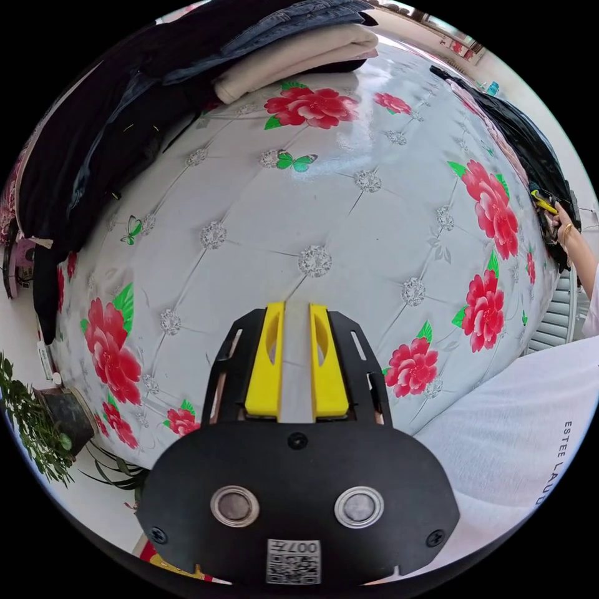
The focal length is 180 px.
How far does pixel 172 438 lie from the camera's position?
178 mm

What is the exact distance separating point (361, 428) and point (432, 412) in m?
0.224

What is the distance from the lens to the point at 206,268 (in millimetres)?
164

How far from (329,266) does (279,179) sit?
109 millimetres

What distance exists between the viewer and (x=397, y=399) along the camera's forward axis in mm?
172

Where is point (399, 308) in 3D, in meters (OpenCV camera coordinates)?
(0.102, 0.004, 0.167)

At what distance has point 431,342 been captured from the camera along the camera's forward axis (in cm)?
16.9

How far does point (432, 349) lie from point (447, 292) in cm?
6.9

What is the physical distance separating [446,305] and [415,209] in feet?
0.384

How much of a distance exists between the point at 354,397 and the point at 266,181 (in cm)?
20.2

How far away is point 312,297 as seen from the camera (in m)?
0.166

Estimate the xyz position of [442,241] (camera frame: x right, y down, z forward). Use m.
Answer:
(0.167, -0.075, 0.161)

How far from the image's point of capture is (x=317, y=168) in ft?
0.516

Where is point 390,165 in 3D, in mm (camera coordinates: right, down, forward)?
(108, -168, 156)

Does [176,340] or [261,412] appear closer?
[261,412]

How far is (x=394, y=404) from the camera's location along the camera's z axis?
0.564 feet

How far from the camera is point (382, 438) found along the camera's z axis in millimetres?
45

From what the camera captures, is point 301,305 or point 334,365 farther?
point 301,305

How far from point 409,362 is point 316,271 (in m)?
0.145

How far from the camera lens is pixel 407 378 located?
0.171 metres
